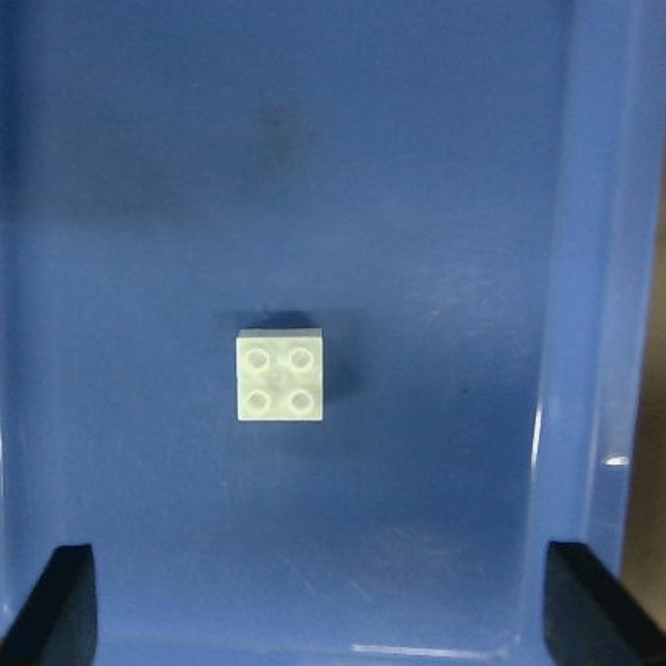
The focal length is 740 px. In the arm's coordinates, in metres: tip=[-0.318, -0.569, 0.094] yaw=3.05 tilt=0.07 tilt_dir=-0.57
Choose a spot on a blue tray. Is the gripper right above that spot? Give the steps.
Blue tray: at (186, 126)
Going straight down, the gripper lands at: (319, 421)
Gap right in the picture: about -0.048 m
Gap up in the picture: about 0.110 m
Picture right, in the arm's axes = (cos(yaw), sin(yaw)) = (cos(3.05), sin(3.05)) = (-0.996, 0.091)
Picture up, in the arm's axes = (-sin(yaw), cos(yaw)) = (-0.091, -0.996)
Move = gap right * picture right + gap up * picture up = -0.048 * (-0.996, 0.091) + 0.110 * (-0.091, -0.996) = (0.038, -0.114) m
Target = tip + move = (-0.318, -0.569) + (0.038, -0.114) = (-0.280, -0.683) m
Length of the move = sqrt(0.038^2 + (-0.114)^2) = 0.120 m
Lined up (within 0.02 m)? 0.120 >= 0.02, so no
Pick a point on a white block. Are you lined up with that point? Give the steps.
White block: at (278, 360)
Going straight down, the gripper lands at: (319, 421)
Gap right in the picture: about -0.014 m
Gap up in the picture: about 0.023 m
Picture right, in the arm's axes = (cos(yaw), sin(yaw)) = (cos(3.05), sin(3.05)) = (-0.996, 0.091)
Picture up, in the arm's axes = (-sin(yaw), cos(yaw)) = (-0.091, -0.996)
Move = gap right * picture right + gap up * picture up = -0.014 * (-0.996, 0.091) + 0.023 * (-0.091, -0.996) = (0.012, -0.024) m
Target = tip + move = (-0.318, -0.569) + (0.012, -0.024) = (-0.306, -0.593) m
Length of the move = sqrt(0.012^2 + (-0.024)^2) = 0.027 m
Lined up (within 0.02 m)? 0.027 >= 0.02, so no
